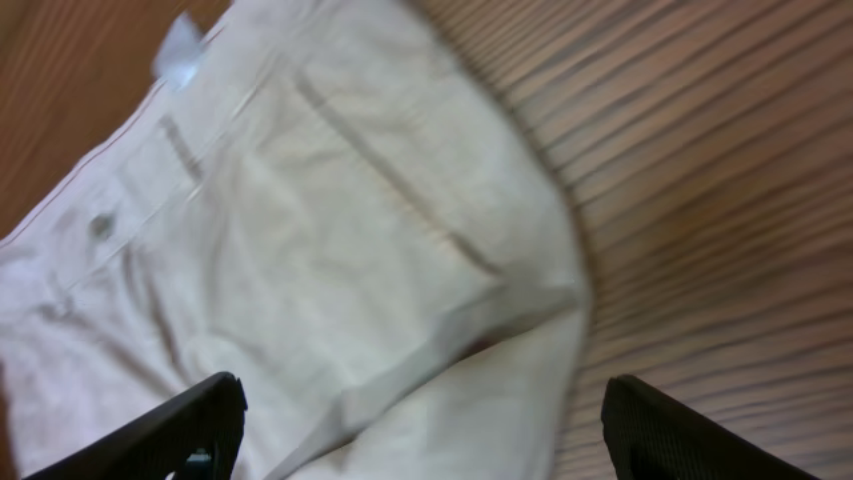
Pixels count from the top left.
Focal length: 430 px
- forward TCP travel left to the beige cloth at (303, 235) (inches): 6.0
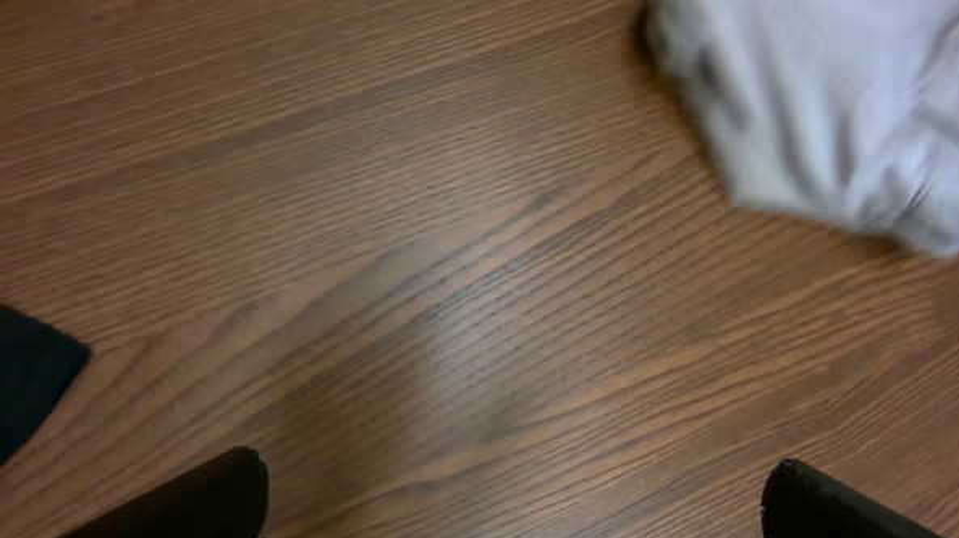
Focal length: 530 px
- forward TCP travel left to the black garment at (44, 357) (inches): 5.8
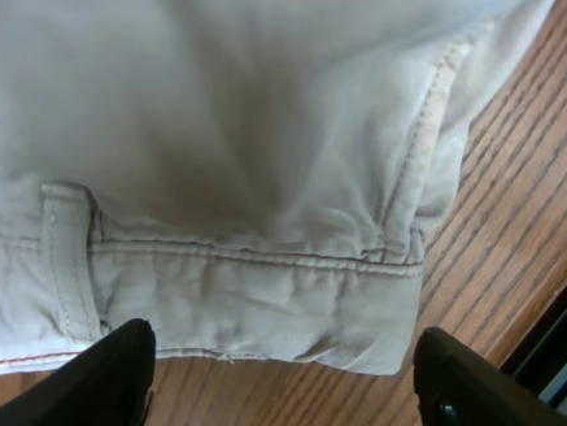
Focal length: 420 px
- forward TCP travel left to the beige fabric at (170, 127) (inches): 1.9
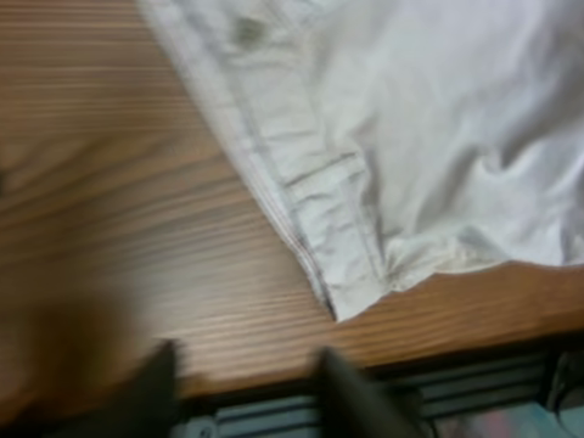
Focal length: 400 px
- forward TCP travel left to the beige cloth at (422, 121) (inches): 8.2
